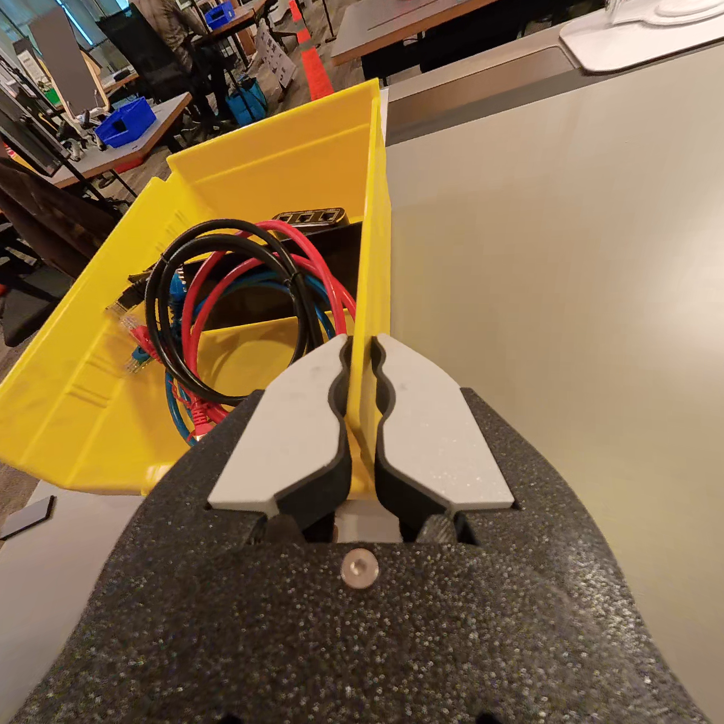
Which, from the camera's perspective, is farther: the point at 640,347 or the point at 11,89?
the point at 11,89

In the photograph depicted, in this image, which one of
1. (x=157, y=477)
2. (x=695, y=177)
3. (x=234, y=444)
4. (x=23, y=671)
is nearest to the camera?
(x=234, y=444)

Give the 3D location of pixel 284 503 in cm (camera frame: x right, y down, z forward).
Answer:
(-1.6, 3.0, 6.4)

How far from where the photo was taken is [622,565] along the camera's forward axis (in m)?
0.135

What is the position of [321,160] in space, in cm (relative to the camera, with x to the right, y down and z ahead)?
(-3.7, -18.5, 28.0)

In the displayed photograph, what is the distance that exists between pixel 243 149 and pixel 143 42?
3.819 m

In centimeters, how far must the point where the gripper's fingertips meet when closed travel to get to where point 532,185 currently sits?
25.1

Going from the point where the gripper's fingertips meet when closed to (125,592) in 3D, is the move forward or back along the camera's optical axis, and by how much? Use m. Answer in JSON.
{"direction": "back", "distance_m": 0.094}

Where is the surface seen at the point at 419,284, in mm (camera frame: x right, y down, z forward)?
(48, -65, 255)

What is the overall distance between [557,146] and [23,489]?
8.071 feet

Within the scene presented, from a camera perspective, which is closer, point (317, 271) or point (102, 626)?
point (102, 626)

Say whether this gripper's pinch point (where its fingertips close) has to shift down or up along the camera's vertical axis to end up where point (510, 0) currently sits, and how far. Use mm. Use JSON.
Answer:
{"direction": "up", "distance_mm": 1345}

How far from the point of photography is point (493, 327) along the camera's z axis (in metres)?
0.214

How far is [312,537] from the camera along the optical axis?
0.178m

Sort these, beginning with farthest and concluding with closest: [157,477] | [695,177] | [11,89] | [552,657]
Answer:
[11,89] → [695,177] → [157,477] → [552,657]

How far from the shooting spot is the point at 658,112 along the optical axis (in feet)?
0.895

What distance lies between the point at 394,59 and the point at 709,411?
179.2 centimetres

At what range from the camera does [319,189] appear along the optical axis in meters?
0.300

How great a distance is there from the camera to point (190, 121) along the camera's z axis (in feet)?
12.126

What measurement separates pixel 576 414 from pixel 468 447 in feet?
0.440

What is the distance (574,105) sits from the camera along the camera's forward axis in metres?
0.315

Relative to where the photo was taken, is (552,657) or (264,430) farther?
(264,430)

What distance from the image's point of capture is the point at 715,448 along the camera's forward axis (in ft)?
0.478

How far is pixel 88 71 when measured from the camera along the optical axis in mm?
1761

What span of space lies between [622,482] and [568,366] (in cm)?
6.7

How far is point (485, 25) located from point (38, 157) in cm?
186.3

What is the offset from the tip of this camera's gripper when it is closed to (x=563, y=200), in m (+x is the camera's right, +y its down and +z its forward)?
(0.169, -0.126, 0.111)
